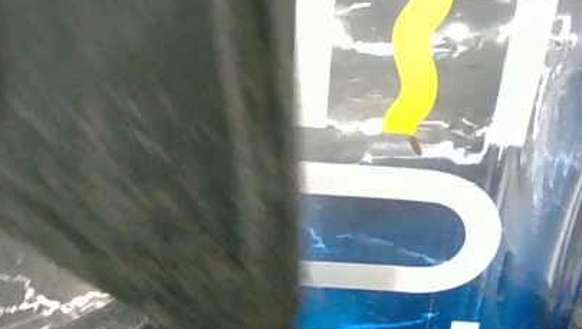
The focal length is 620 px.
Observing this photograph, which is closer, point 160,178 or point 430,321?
point 160,178

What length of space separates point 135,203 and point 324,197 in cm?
2.8

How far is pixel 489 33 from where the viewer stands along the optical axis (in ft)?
0.217

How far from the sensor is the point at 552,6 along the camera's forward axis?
0.210ft

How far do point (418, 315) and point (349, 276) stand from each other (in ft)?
0.039

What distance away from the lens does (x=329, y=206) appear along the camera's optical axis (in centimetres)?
7.8

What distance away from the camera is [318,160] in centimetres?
7.5

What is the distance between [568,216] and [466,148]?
1.7 cm

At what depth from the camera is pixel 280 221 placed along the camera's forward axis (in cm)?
5.6

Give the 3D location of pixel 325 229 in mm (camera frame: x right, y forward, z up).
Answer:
(5, 79, -8)

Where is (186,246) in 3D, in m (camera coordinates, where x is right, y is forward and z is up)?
(-0.009, 0.057, -0.007)

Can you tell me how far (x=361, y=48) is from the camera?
0.068m

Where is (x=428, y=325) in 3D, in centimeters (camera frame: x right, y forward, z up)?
(1.9, 8.5, -2.3)

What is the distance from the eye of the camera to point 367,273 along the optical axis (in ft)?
0.269

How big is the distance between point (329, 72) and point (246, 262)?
0.93 inches

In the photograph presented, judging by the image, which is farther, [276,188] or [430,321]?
[430,321]

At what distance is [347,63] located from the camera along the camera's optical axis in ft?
0.226

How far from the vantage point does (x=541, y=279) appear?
80mm

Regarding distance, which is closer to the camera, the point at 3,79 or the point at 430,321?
the point at 3,79
